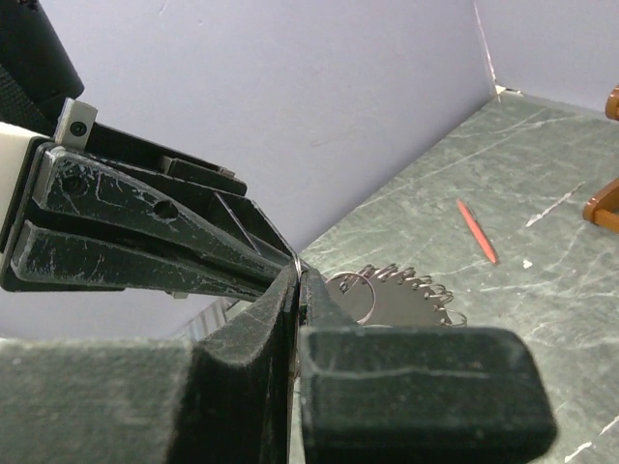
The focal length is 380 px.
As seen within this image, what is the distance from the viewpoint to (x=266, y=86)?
61.6 cm

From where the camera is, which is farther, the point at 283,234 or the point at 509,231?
the point at 283,234

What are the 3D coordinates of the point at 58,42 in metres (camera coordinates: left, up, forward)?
(0.131, 0.095, 0.191)

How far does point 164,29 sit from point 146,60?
0.164 ft

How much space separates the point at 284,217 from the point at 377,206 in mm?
181

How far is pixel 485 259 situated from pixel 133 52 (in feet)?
1.879

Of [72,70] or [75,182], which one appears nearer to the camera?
[75,182]

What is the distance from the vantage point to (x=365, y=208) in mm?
744

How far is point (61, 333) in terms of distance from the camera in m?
0.685

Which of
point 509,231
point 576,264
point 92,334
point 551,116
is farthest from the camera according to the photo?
point 92,334

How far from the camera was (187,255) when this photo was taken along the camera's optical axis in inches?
6.45

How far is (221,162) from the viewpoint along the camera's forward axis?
0.646 m

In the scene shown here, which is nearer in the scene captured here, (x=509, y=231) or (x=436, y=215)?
(x=509, y=231)

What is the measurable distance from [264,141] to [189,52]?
0.588 ft

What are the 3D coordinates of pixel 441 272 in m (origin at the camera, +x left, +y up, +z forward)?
(-0.185, -0.063, 0.563)

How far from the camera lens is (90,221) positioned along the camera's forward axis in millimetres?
148

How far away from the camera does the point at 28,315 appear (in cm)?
64.7

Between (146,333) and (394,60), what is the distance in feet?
2.317

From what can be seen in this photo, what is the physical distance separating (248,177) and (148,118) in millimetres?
186

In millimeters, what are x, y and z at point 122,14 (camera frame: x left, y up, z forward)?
(258, 285, 499)

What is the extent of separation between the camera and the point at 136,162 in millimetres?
186

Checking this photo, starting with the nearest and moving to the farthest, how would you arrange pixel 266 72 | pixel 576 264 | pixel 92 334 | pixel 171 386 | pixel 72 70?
pixel 171 386
pixel 72 70
pixel 576 264
pixel 266 72
pixel 92 334

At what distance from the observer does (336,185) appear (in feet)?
2.487
